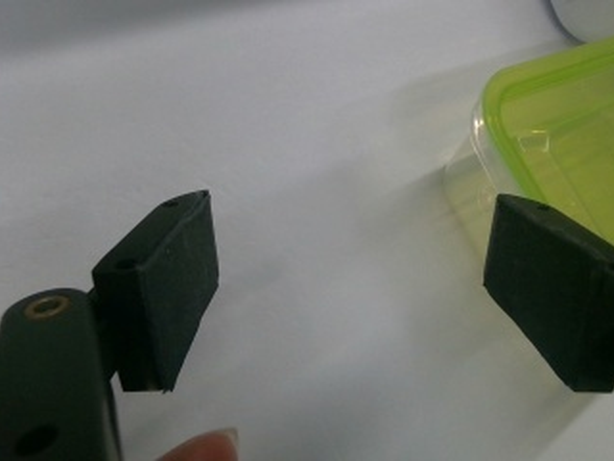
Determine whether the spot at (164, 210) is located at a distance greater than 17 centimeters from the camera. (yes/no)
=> no
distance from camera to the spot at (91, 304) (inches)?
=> 2.9 inches
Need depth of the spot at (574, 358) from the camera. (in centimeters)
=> 7.7 centimeters
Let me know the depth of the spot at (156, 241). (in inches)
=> 3.2 inches
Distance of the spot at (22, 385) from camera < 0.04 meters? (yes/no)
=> no
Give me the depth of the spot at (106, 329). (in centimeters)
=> 7.5 centimeters
